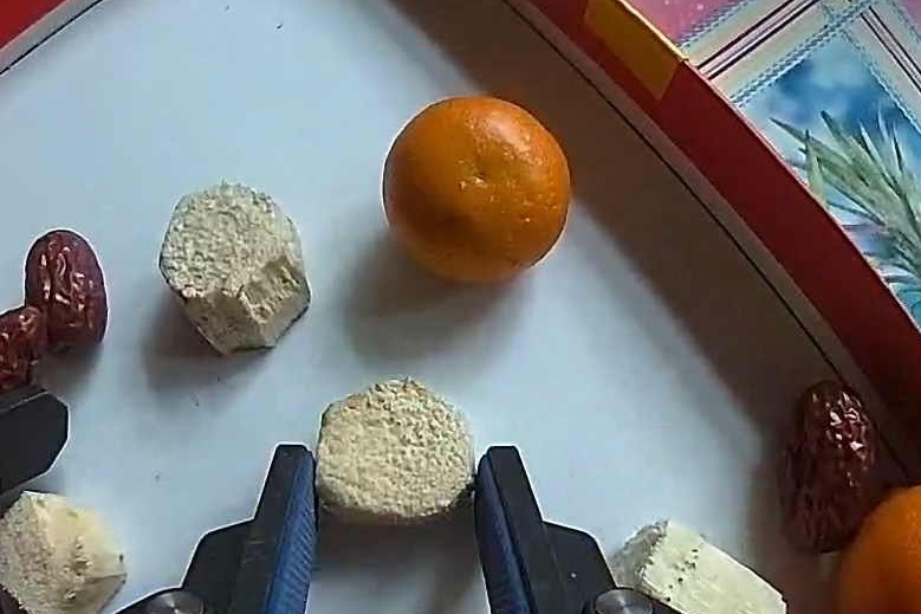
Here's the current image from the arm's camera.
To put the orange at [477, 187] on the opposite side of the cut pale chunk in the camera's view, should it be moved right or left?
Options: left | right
left
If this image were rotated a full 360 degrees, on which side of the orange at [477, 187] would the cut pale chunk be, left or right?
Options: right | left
left
